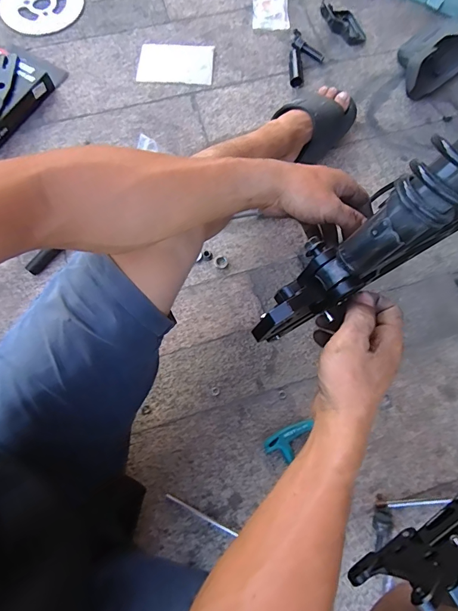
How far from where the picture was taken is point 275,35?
0.79 metres

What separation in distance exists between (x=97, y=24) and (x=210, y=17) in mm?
238

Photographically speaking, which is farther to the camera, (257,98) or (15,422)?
(257,98)

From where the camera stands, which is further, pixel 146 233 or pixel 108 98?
pixel 108 98

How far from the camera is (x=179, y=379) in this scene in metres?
0.61

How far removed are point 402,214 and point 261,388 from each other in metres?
0.41

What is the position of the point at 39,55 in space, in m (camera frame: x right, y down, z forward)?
(-0.383, -0.508, 0.788)

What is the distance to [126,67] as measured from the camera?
77.7 centimetres

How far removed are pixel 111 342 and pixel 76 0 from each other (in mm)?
854

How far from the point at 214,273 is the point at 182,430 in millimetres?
254

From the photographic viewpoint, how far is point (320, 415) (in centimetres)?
30.8

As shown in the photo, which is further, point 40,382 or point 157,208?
point 40,382

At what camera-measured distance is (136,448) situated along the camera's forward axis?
1.903ft

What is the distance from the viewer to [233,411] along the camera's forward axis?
595mm

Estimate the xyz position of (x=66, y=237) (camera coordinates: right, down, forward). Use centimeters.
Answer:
(-12.8, -5.4, 31.4)

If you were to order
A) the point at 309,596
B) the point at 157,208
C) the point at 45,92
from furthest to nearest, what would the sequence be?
the point at 45,92 → the point at 157,208 → the point at 309,596

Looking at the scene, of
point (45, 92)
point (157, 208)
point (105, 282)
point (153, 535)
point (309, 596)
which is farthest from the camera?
point (45, 92)

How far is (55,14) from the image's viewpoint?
82.9cm

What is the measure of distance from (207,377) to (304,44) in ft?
2.30

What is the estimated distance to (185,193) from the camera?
0.33 m

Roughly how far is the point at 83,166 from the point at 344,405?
0.881 feet

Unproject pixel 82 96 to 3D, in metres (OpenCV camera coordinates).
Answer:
(-0.284, -0.408, 0.759)

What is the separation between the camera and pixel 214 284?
652 mm
